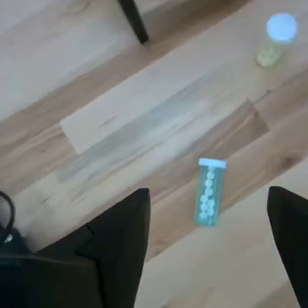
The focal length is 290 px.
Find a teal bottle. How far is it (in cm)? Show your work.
Pixel: (208, 191)
Edges: (207, 225), (213, 158)
Size in the image = √((213 − 207)² + (225 − 158)²) = 67 px
Actual size ≈ 6.5 cm
Distance from the camera = focal length × actual size / size in the image = 290 × 6.5 / 67 = 28.1 cm
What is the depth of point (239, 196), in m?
0.293
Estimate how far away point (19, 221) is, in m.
0.302
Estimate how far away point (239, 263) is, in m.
0.283
